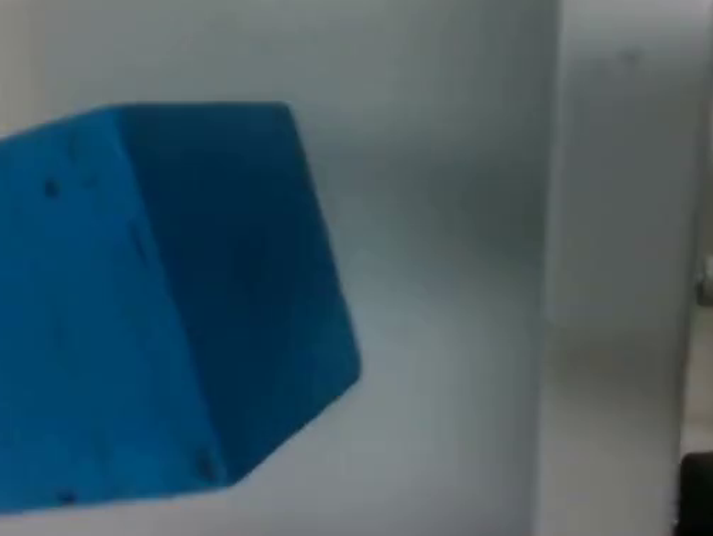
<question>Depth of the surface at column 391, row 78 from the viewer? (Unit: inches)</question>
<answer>5.9 in</answer>
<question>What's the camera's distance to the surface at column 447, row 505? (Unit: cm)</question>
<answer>16.1 cm</answer>
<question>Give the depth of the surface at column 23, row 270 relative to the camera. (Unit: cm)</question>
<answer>11.1 cm</answer>
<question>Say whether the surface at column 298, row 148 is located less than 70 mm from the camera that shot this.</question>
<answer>no</answer>
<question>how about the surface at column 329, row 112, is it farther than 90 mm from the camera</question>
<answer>yes</answer>
